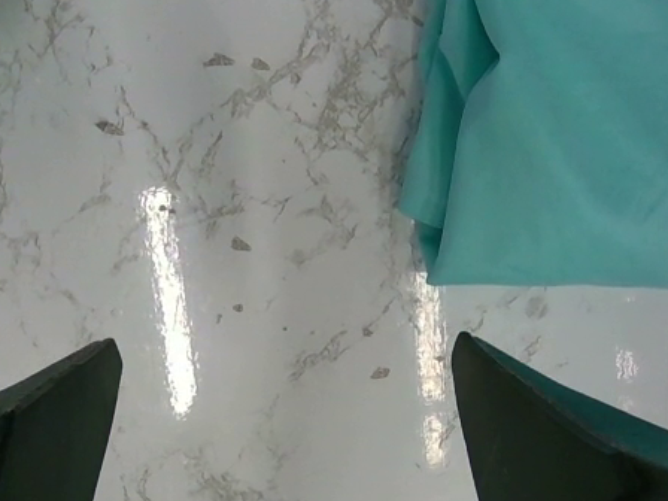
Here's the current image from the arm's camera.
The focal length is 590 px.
dist the spot at x=167, y=295 to the spot at x=600, y=379 (centimetres) ... 24.7
the spot at x=306, y=413 depth estimate (centimetres) ... 32.0
larger camera distance the spot at x=503, y=443 or the spot at x=600, y=379 ... spot at x=600, y=379
the spot at x=173, y=392 depth value (centimetres) ... 30.8
the spot at x=306, y=413 to the spot at x=503, y=443 straight line (centimetres) ... 21.6
the spot at x=167, y=295 depth (from camera) (centimetres) ... 30.0
